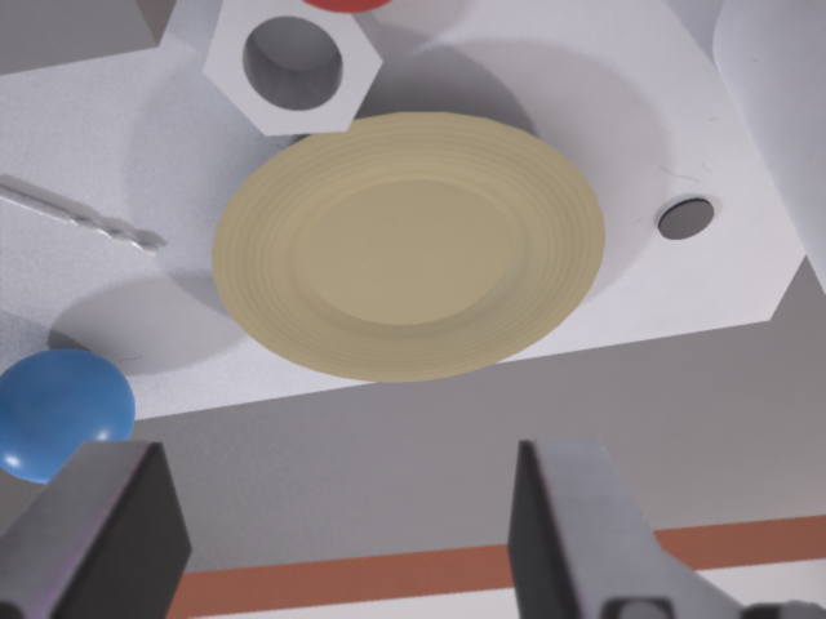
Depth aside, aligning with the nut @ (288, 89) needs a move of 2.4 cm left and 4.3 cm up.
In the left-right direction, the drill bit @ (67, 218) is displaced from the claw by 10.7 cm left.
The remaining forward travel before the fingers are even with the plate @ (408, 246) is 14.1 cm.
